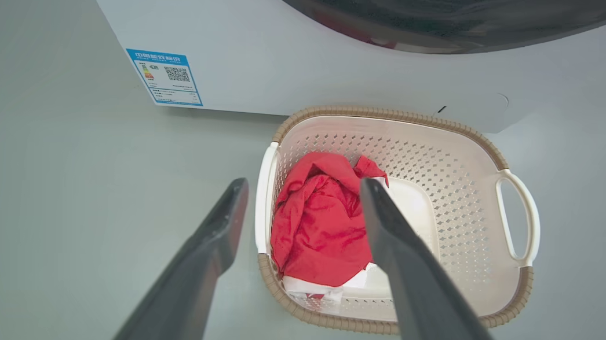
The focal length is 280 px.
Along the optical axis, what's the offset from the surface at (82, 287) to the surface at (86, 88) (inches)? 4.3
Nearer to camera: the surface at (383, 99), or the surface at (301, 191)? surface at (301, 191)
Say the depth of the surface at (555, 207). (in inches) 20.3
